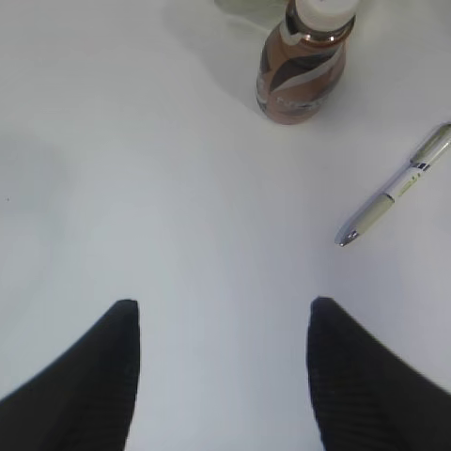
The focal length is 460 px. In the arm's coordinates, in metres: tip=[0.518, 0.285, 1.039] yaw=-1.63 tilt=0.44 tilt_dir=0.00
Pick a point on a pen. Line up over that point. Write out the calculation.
Pen: pixel (449, 132)
Spot straight below the gripper: (228, 272)
Error right in the picture ~ 0.177 m
Error up in the picture ~ 0.115 m
Picture right, in the arm's axes = (cos(yaw), sin(yaw)) = (cos(-1.63), sin(-1.63)) = (-0.059, -0.998)
Picture up, in the arm's axes = (-sin(yaw), cos(yaw)) = (0.998, -0.059)
Move = error right * picture right + error up * picture up = 0.177 * (-0.059, -0.998) + 0.115 * (0.998, -0.059) = (0.104, -0.183) m
Target = tip + move = (0.518, 0.285) + (0.104, -0.183) = (0.622, 0.102) m
Length of the move = sqrt(0.104**2 + (-0.183)**2) = 0.210 m
Lined up before the move (within 0.02 m)? 0.210 >= 0.02, so no
